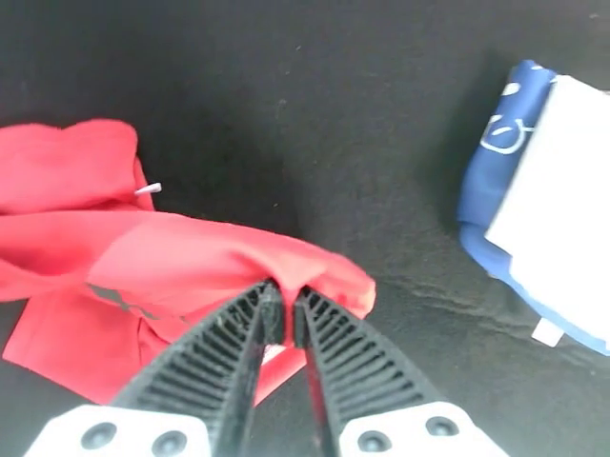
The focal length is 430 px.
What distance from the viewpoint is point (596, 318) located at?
0.750 ft

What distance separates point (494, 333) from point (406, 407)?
245 millimetres

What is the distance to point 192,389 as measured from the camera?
88mm

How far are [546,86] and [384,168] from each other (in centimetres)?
10.9

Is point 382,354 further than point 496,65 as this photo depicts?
No

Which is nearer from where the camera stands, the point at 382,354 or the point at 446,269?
the point at 382,354

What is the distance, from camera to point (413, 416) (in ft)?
0.260

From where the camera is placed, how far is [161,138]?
0.993 feet

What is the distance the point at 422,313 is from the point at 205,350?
228 millimetres

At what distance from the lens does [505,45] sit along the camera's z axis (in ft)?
0.995

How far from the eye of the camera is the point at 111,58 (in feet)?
0.994

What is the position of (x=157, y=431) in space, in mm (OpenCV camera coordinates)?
(-27, 34, 73)

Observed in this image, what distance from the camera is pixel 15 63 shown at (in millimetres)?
303

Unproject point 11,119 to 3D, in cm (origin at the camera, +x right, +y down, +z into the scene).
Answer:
(-21.4, -7.7, 30.2)

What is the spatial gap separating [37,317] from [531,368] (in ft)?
1.063

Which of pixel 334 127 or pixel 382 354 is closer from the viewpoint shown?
pixel 382 354

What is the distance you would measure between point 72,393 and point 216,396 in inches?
10.46

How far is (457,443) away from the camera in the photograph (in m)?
0.074

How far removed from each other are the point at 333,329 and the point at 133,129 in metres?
0.252

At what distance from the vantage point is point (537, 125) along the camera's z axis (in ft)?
0.839

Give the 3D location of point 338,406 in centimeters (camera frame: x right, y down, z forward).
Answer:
(0.4, 3.5, 8.6)
